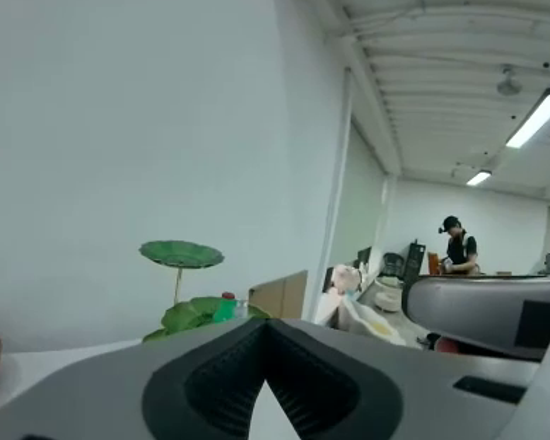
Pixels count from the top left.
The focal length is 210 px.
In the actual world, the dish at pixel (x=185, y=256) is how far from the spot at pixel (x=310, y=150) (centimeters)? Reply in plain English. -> The estimated distance from the spot at pixel (x=310, y=150) to the dish at pixel (x=185, y=256) is 108.2 centimeters.
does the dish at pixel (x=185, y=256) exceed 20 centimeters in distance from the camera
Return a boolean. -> True
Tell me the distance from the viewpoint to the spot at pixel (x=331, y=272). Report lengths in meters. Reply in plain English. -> From the viewpoint of this photo, the spot at pixel (x=331, y=272) is 2.913 meters away.
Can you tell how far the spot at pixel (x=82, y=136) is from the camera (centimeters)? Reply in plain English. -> The distance between the lens and the spot at pixel (x=82, y=136) is 38.9 centimeters.
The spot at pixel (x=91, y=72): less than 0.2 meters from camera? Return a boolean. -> False
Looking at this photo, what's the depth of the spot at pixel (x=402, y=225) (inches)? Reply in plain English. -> From the viewpoint of this photo, the spot at pixel (x=402, y=225) is 197.8 inches away.
